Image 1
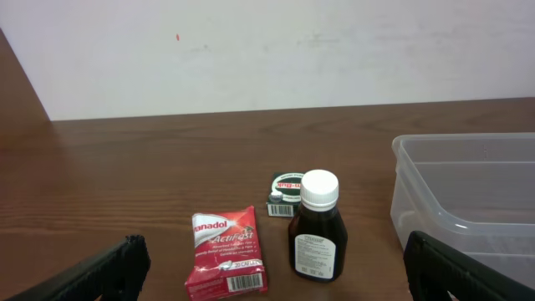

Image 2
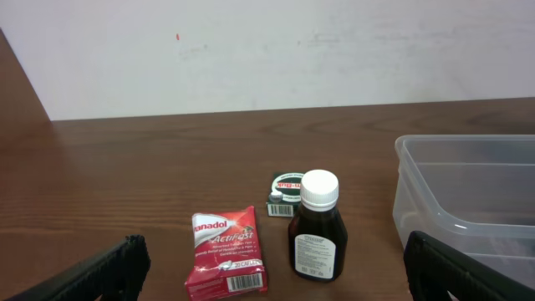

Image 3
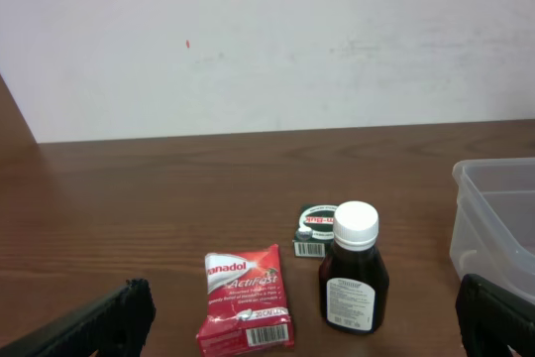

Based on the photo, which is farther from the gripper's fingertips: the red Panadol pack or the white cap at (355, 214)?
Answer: red Panadol pack
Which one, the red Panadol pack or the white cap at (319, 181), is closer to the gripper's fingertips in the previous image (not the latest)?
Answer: white cap
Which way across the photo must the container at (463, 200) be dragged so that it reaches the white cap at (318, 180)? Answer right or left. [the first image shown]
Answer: left
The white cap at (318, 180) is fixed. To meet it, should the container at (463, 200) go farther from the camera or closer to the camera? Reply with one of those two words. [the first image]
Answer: closer
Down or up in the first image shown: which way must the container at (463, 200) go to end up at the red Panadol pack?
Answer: down
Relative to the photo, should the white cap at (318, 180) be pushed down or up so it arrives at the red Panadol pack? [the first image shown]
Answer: down
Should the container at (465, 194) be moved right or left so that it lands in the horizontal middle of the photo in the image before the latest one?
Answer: left
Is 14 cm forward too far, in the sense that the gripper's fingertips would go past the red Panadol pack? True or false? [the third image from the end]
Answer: true
